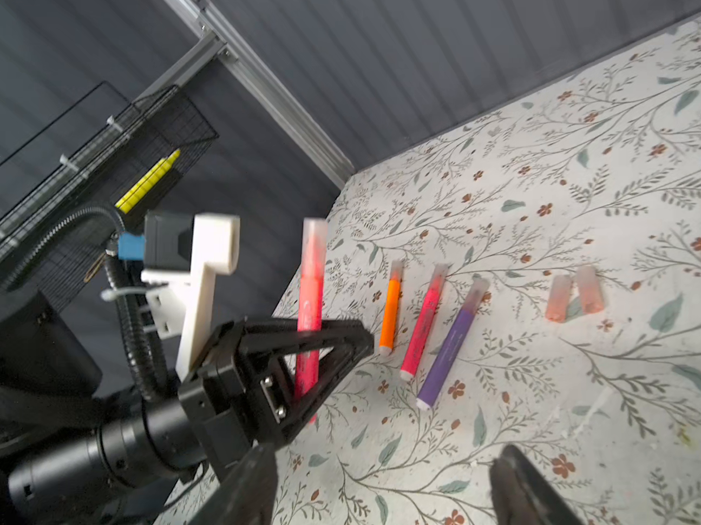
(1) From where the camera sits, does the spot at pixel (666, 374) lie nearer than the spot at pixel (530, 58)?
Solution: yes
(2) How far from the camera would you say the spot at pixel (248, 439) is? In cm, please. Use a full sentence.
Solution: The spot at pixel (248, 439) has a depth from the camera of 20.4 centimetres.
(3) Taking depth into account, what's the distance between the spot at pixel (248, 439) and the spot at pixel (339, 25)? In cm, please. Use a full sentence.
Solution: A straight line from the spot at pixel (248, 439) to the spot at pixel (339, 25) would be 64.6 centimetres long.
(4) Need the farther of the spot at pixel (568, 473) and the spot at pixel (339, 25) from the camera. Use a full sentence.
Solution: Of the spot at pixel (568, 473) and the spot at pixel (339, 25), the camera is farther from the spot at pixel (339, 25).
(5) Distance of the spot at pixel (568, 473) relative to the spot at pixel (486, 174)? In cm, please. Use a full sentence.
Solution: A straight line from the spot at pixel (486, 174) to the spot at pixel (568, 473) would be 35.5 centimetres long.
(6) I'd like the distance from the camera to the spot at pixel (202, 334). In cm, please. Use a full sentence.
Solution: The camera is separated from the spot at pixel (202, 334) by 22.3 centimetres.
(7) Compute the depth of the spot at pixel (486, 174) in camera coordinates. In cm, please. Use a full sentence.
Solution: The estimated depth of the spot at pixel (486, 174) from the camera is 48.1 centimetres.
